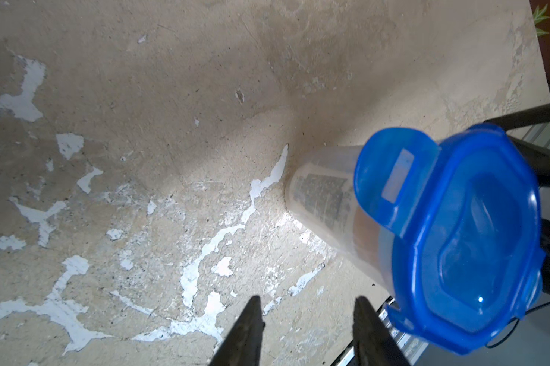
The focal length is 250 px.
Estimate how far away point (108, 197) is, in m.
0.167
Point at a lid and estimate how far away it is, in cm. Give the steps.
Location: (452, 195)
Endpoints: (433, 140), (487, 342)
Apparent size = √((487 - 433)² + (342 - 140)²) = 209 px
Real size ≈ 8.1 cm
Depth = focal length × real size / apparent size = 250 × 8.1 / 209 = 9.7 cm
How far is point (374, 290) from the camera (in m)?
0.273
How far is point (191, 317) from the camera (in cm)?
19.5
